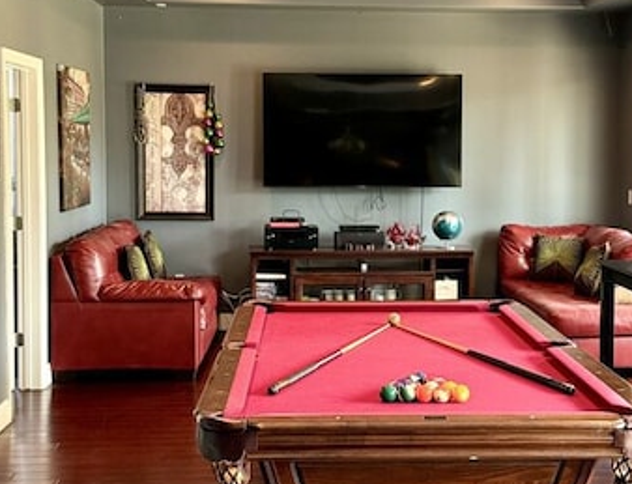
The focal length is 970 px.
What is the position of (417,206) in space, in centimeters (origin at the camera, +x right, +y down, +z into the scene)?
(88, -31, 839)

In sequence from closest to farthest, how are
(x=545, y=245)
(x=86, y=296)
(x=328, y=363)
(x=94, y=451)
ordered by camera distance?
(x=328, y=363) → (x=94, y=451) → (x=86, y=296) → (x=545, y=245)

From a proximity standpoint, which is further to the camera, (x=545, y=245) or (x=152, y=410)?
(x=545, y=245)

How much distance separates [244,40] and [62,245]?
254 centimetres

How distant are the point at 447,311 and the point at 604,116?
4.61 meters

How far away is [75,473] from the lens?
4.75 meters

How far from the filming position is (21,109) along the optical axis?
6.06 metres

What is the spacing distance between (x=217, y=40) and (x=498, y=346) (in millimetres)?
5215

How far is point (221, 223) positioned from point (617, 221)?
3.44 meters

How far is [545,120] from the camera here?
27.6ft

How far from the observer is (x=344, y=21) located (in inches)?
324

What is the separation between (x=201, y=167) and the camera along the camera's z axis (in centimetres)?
829

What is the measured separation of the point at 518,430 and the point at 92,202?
18.7 feet

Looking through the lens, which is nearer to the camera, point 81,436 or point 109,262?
point 81,436

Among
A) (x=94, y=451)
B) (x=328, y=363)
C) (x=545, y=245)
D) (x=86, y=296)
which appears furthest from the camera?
(x=545, y=245)

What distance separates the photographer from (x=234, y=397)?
9.43 ft

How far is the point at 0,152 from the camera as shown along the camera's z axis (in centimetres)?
553

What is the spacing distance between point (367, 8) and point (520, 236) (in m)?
2.28

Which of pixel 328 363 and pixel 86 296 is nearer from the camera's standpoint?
pixel 328 363

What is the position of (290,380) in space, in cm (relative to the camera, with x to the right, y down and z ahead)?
(-8, 44, 312)

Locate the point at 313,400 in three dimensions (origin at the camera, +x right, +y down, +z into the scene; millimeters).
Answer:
(-7, 472, 2909)

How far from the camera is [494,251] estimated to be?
846 cm

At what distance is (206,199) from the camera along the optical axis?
831 cm
